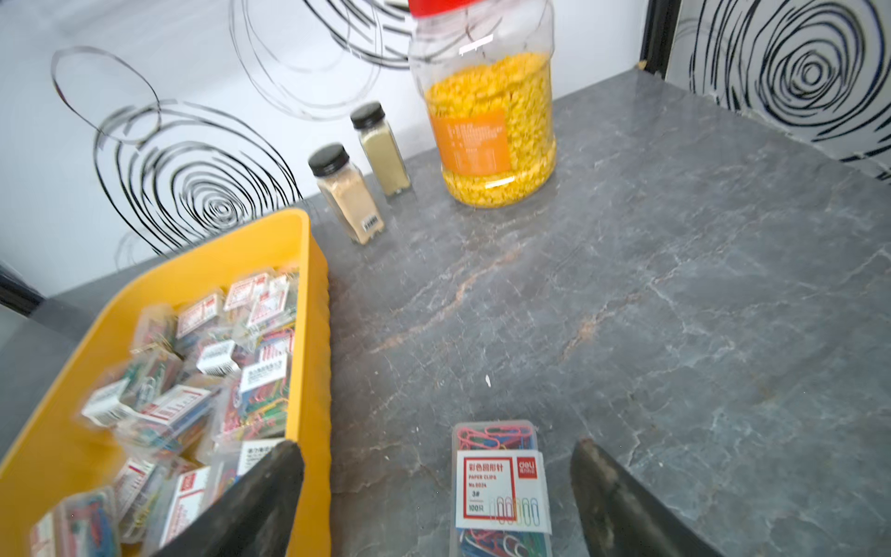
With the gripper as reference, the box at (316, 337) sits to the left.
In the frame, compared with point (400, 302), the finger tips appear lower.
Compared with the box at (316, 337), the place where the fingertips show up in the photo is lower.
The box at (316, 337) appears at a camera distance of 26.2 centimetres.
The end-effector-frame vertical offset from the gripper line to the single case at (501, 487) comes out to 8.5 centimetres down.
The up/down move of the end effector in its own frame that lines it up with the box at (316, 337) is 7.1 centimetres down.
